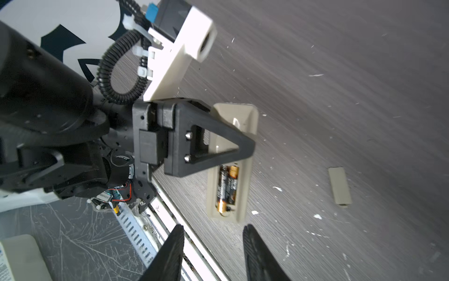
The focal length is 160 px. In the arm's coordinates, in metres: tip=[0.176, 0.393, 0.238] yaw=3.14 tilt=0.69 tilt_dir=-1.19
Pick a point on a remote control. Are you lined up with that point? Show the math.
Remote control: at (244, 194)
Going straight down, the gripper lands at: (236, 202)
Error right in the picture ≈ 0.009 m
Error up in the picture ≈ 0.008 m
Picture right, in the arm's axes = (cos(yaw), sin(yaw)) = (cos(3.14), sin(3.14)) = (-1.000, 0.002)
Picture up, in the arm's axes = (-sin(yaw), cos(yaw)) = (-0.002, -1.000)
Move = error right × picture right + error up × picture up = 0.009 × (-1.000, 0.002) + 0.008 × (-0.002, -1.000) = (-0.009, -0.008) m
New position = tip + move = (0.176, 0.393) + (-0.009, -0.008) = (0.167, 0.385) m
Length of the move = √((-0.009)² + (-0.008)²) = 0.012 m
Lined up (within 0.02 m)? 0.012 < 0.02, so yes
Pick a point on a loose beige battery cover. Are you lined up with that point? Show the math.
Loose beige battery cover: at (339, 186)
Going straight down, the gripper lands at: (236, 202)
Error right in the picture ≈ 0.154 m
Error up in the picture ≈ 0.007 m
Picture right, in the arm's axes = (cos(yaw), sin(yaw)) = (cos(3.14), sin(3.14)) = (-1.000, 0.002)
Picture up, in the arm's axes = (-sin(yaw), cos(yaw)) = (-0.002, -1.000)
Move = error right × picture right + error up × picture up = 0.154 × (-1.000, 0.002) + 0.007 × (-0.002, -1.000) = (-0.154, -0.007) m
New position = tip + move = (0.176, 0.393) + (-0.154, -0.007) = (0.022, 0.386) m
Length of the move = √((-0.154)² + (-0.007)²) = 0.154 m
Lined up (within 0.02 m)? 0.154 ≥ 0.02, so no
